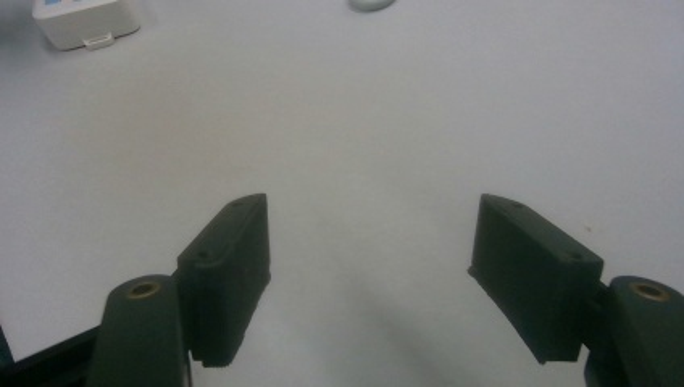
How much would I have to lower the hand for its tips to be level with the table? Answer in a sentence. The drop is 6.0 cm.
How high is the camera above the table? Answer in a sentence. The camera is at 15.5 cm.
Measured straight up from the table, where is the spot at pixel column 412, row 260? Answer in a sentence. It's 0.0 cm up.
